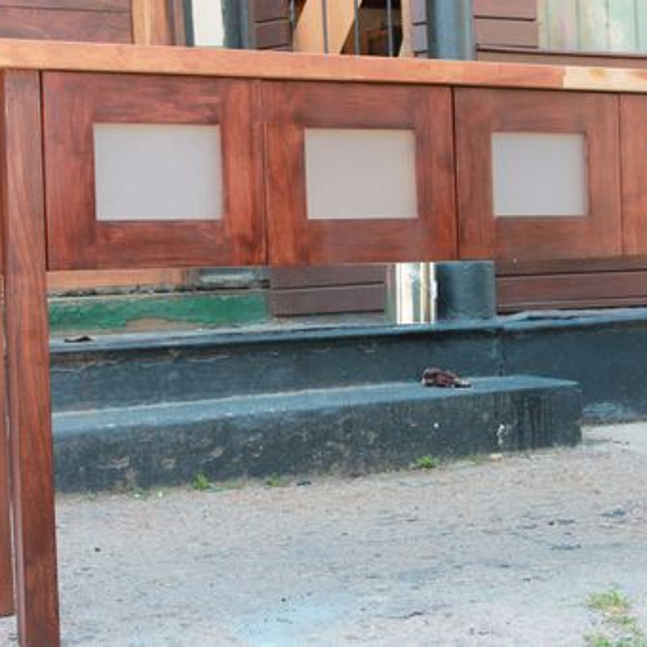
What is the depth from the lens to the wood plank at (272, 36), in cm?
654.7
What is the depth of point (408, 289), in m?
6.113
